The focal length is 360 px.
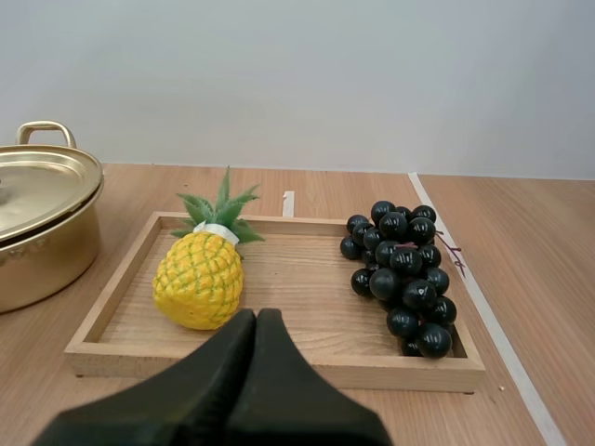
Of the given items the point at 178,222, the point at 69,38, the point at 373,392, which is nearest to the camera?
the point at 373,392

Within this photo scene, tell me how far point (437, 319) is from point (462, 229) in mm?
192

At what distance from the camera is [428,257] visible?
25.9 cm

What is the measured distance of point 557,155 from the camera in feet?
1.570

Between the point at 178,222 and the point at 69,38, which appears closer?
the point at 178,222

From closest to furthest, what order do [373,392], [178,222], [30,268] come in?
[373,392] < [30,268] < [178,222]

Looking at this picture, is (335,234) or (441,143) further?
(441,143)

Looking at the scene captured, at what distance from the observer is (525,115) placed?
0.448m

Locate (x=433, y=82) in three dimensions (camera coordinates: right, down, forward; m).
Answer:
(0.159, -0.172, 0.426)

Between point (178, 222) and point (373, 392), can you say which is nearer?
point (373, 392)

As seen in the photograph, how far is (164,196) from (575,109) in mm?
514

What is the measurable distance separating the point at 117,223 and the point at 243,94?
0.208 m

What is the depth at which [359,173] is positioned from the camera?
48.7 cm

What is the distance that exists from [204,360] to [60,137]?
51.3 cm

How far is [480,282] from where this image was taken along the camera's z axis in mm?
322

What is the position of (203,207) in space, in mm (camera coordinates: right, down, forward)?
(-78, -15, 291)

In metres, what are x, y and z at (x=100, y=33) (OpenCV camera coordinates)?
(-0.221, -0.215, 0.396)

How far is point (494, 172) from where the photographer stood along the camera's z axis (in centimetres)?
49.2

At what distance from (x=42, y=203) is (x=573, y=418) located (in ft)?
1.277

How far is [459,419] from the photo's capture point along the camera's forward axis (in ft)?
0.721

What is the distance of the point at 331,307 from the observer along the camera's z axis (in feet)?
0.923

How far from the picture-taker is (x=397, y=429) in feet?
0.699

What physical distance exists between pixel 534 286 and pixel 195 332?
29.1 cm
